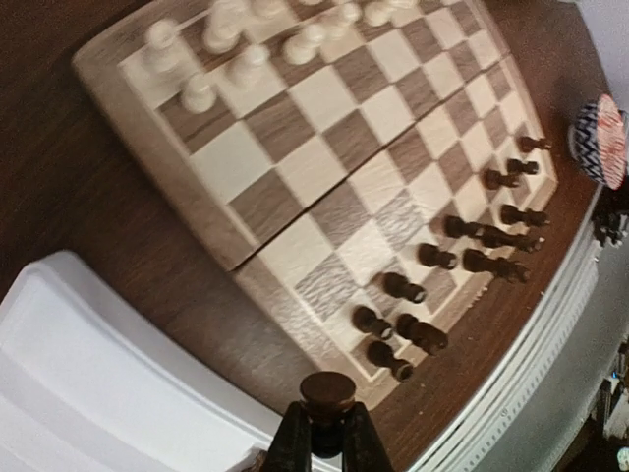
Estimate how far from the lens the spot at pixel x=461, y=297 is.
roughly 23.6 centimetres
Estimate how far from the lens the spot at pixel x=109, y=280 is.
roughly 16.0 centimetres
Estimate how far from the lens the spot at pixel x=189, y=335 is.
roughly 18.3 centimetres
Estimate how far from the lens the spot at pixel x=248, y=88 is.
roughly 15.3 centimetres
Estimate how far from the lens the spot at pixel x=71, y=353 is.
roughly 15.1 centimetres
